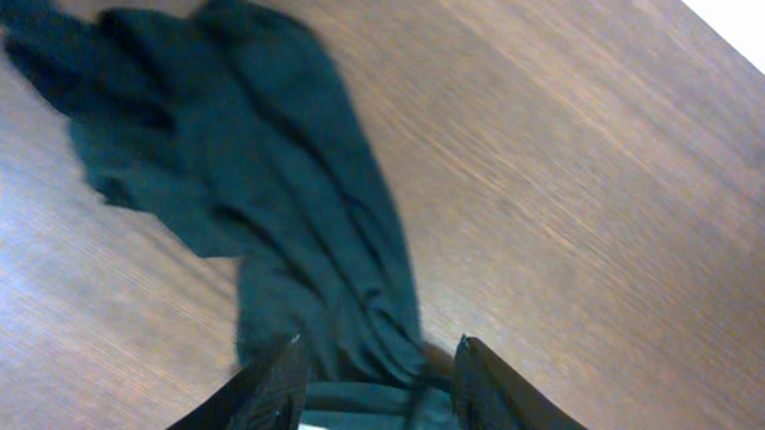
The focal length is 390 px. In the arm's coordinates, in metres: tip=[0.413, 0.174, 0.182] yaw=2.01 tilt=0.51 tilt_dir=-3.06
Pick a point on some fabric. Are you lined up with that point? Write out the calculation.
Fabric: at (221, 147)
Where the gripper would land: (329, 274)
Gap right in the image ≈ -0.075 m
Gap up in the image ≈ 0.088 m
Image right, in the arm's axes = (cos(yaw), sin(yaw)) = (cos(2.01), sin(2.01)) = (-0.425, 0.905)
Image up, in the arm's axes = (-sin(yaw), cos(yaw)) = (-0.905, -0.425)
Move = gap right * image right + gap up * image up = -0.075 * (-0.425, 0.905) + 0.088 * (-0.905, -0.425) = (-0.048, -0.105) m
New position = tip + move = (0.413, 0.174) + (-0.048, -0.105) = (0.365, 0.069) m
Length of the move = sqrt((-0.048)^2 + (-0.105)^2) = 0.115 m
Lined up (within 0.02 m)? 0.115 >= 0.02, so no
